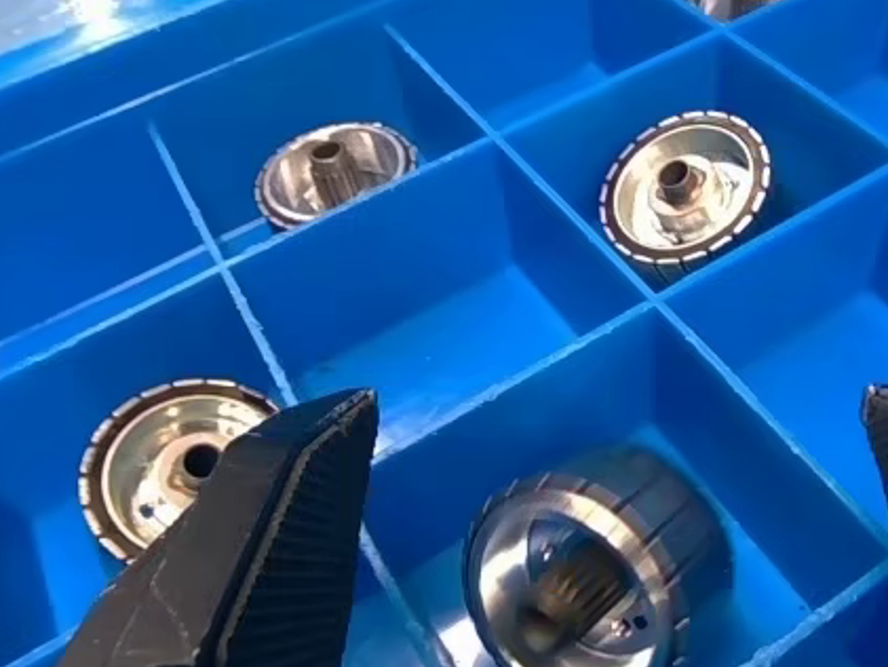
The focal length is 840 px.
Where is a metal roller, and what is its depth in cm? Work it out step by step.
Location: (595, 562)
Endpoints: (478, 631), (723, 540)
Size in the image = √((723 − 478)² + (631 − 540)²) = 261 px
True size ≈ 3.9 cm
Depth = focal length × true size ÷ size in the image = 840 × 3.9 ÷ 261 = 12.6 cm
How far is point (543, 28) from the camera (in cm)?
21.0
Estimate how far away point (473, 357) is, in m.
0.173
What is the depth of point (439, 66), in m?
0.201
